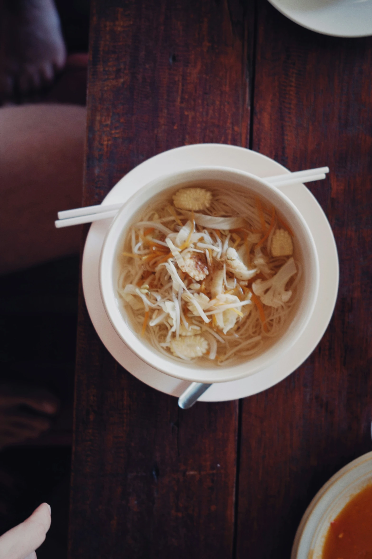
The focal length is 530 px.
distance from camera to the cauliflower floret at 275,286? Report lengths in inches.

I'd estimate 17.1 in.

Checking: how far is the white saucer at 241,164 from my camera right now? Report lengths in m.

About 0.435 m.

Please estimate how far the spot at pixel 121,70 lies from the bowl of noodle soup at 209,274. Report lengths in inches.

Roughly 7.7 in.

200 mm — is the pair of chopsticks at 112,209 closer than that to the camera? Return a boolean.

False

